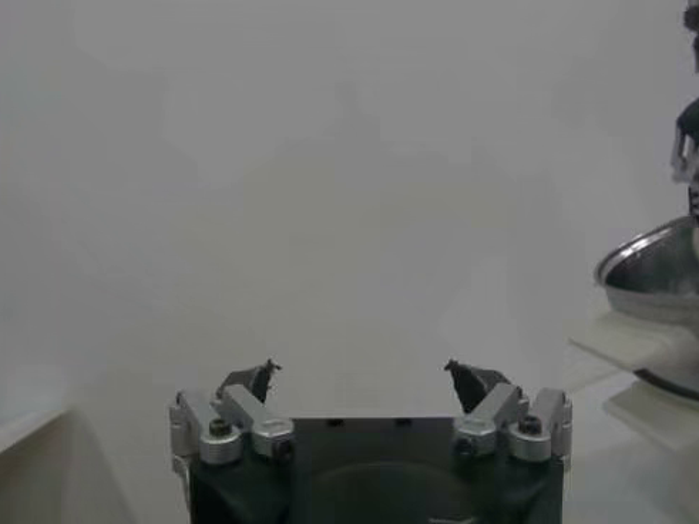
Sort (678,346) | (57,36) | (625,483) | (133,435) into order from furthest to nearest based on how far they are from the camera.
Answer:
(133,435)
(57,36)
(625,483)
(678,346)

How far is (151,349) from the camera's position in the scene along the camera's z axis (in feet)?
2.155

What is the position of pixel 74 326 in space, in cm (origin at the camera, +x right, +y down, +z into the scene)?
(-39.1, 9.2, 65.1)

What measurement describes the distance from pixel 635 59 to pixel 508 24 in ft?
0.552

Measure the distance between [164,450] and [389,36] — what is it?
0.657 metres

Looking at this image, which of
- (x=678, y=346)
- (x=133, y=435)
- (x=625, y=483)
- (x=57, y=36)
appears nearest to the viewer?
(x=678, y=346)

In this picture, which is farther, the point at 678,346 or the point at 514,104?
the point at 514,104

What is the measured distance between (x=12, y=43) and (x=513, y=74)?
654mm

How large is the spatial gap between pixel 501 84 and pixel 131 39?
1.585ft

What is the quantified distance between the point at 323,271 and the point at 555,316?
0.327 m

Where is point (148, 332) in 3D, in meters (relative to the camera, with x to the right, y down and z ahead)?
(-0.285, 0.100, 0.653)

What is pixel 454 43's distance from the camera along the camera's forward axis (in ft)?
1.967

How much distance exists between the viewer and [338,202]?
2.064 feet

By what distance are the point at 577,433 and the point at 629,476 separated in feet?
0.327

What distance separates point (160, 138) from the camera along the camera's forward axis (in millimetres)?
616

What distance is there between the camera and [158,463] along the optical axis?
682mm

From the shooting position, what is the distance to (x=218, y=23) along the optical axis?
1.955ft

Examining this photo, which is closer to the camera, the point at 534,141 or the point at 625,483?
the point at 625,483

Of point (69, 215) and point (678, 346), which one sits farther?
point (69, 215)

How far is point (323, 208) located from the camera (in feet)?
2.068

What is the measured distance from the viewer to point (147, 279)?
643 millimetres

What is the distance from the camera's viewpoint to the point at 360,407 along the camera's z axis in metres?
0.674

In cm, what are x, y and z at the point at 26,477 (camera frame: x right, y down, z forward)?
(-48.5, 32.3, 68.0)
